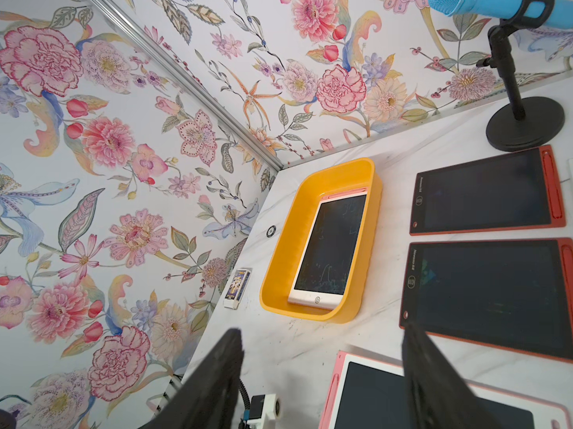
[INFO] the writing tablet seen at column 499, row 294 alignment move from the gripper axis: Right 0.252 m, down 0.188 m.
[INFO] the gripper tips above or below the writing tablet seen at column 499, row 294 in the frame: Below.
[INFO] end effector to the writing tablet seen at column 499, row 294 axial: 0.212 m.
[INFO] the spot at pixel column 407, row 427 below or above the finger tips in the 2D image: Below.
